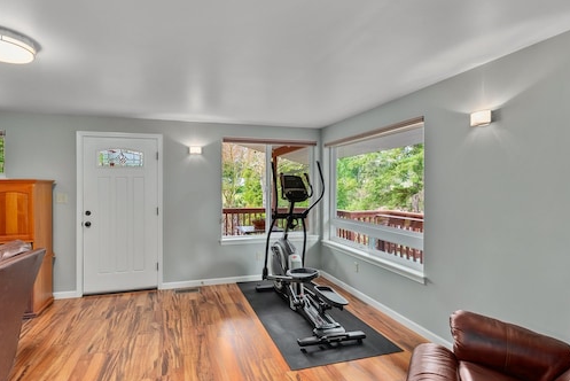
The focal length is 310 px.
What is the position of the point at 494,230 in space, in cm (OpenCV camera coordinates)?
(148, 28, 242)

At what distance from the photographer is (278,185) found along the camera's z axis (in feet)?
15.7

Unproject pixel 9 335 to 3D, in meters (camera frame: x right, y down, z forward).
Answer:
(-1.84, 0.97, 1.91)

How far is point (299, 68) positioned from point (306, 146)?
2468 mm

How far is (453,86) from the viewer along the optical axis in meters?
2.68

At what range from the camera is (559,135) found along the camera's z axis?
2048 mm

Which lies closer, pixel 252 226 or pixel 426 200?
pixel 426 200

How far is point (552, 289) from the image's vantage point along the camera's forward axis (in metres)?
2.09

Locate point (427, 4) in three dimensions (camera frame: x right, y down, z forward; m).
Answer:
(0.68, -0.91, 1.61)

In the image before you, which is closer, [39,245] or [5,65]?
[5,65]

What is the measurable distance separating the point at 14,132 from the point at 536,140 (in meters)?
4.92

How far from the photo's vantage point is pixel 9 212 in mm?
3028

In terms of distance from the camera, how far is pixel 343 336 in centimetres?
278

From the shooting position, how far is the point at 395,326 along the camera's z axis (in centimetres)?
319

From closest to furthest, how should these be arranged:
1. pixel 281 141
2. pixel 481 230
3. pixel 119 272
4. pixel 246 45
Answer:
pixel 246 45 < pixel 481 230 < pixel 119 272 < pixel 281 141

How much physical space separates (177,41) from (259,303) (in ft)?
9.41

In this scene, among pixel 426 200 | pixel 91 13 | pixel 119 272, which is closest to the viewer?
pixel 91 13

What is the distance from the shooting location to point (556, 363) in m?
1.62

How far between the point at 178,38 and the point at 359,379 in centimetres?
258

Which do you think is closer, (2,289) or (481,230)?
(2,289)

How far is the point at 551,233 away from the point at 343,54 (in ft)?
5.58

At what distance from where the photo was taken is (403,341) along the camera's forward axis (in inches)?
114

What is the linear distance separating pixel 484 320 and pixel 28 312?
13.0ft
